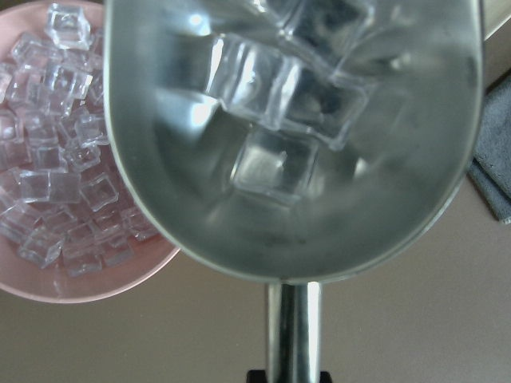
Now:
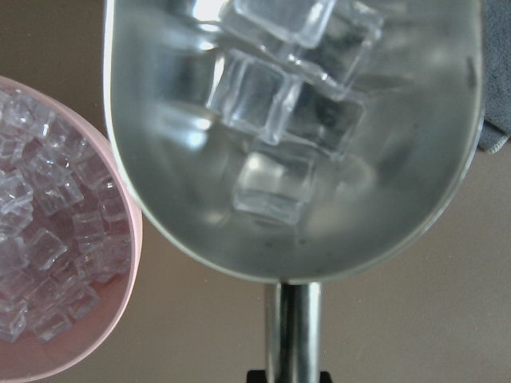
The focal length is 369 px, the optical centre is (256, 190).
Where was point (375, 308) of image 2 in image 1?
[371, 340]
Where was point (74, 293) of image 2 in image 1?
[112, 240]
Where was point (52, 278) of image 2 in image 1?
[93, 223]
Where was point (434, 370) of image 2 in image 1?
out of view
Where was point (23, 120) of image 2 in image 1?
hidden
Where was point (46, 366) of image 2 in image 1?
[74, 295]
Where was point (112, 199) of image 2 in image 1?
hidden
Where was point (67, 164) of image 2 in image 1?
hidden
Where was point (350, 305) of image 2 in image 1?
[349, 330]
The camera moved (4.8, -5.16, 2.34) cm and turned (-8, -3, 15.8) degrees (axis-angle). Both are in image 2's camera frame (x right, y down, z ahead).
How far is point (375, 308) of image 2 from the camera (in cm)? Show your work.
Same point in image 1: (371, 340)
Lens distortion: small
With the camera's turn undone = (371, 340) rotated by (8, 3, -15.8) degrees = (417, 248)
Shift in y = 248 - 308 = -60 px
Pixels from centre = 248 - 190 = 58 px
Depth = (focal length * move down - pixels from centre * move ahead) / shift = (369 * (-5.16) - 58 * 2.34) / (-60) = (-1904.04 - 135.72) / (-60) = -2039.76 / (-60) = 34.0 cm
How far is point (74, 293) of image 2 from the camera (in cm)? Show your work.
Same point in image 1: (112, 240)
Lens distortion: small
With the camera's turn undone = (112, 240) rotated by (8, 3, -15.8) degrees = (147, 222)
Shift in x = 147 - 74 = 73 px
Pixels from centre = 147 - 256 = -109 px
Depth = (focal length * move right - pixels from centre * move ahead) / shift = (369 * 4.8 - (-109) * 2.34) / 73 = (1771.2 - (-255.06)) / 73 = 2026.26 / 73 = 27.8 cm
